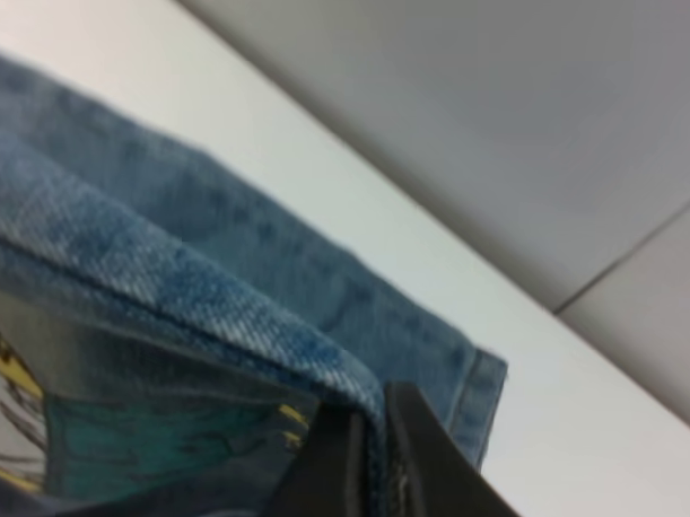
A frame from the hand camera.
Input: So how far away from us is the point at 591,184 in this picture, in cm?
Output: The point at 591,184 sits about 34.0 cm away.
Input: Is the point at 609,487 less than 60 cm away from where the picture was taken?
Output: yes
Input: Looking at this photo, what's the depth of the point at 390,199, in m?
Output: I'd estimate 0.400 m.
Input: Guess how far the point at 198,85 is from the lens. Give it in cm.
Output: Somewhere near 39.4 cm.
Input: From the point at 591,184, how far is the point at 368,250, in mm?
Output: I'd say 118 mm.
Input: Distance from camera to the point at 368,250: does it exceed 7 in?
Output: yes
